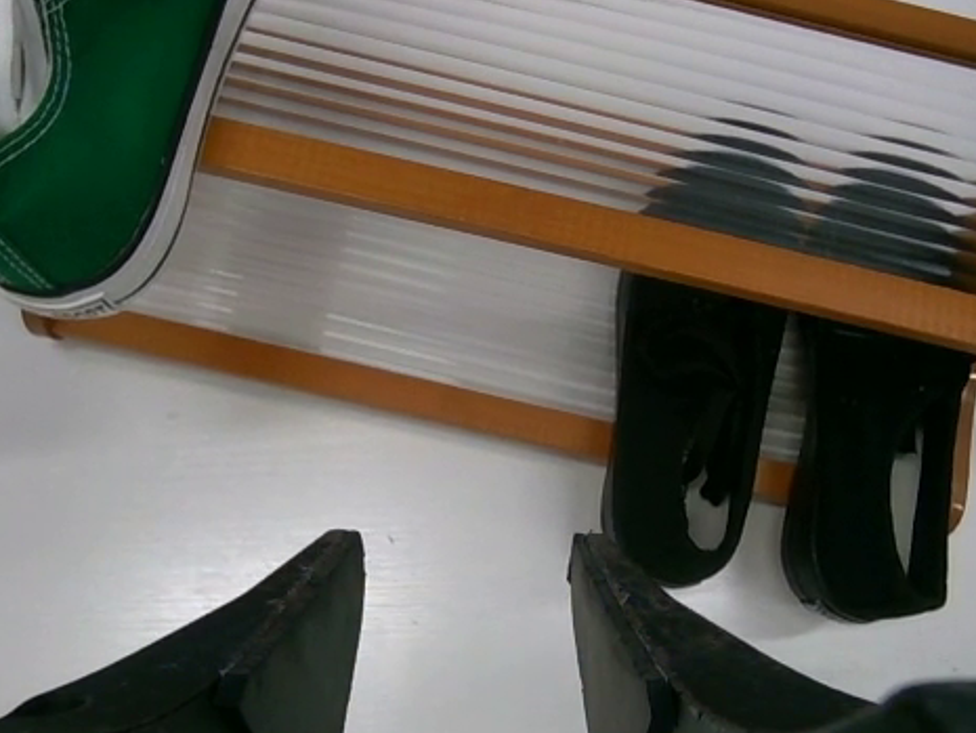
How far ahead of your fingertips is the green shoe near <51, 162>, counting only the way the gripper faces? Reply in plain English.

Still 13.5 cm.

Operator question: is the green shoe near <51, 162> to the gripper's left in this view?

yep

